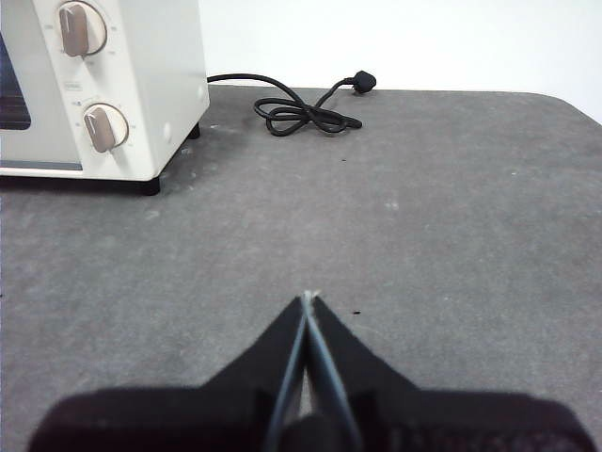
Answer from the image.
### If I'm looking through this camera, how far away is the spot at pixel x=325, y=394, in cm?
9.3

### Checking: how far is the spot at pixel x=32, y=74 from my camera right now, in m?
0.332

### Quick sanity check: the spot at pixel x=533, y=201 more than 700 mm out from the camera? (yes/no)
no

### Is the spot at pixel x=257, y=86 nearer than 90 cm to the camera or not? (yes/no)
yes

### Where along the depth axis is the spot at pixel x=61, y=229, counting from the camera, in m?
0.361

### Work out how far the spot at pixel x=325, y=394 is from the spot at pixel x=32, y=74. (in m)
0.359

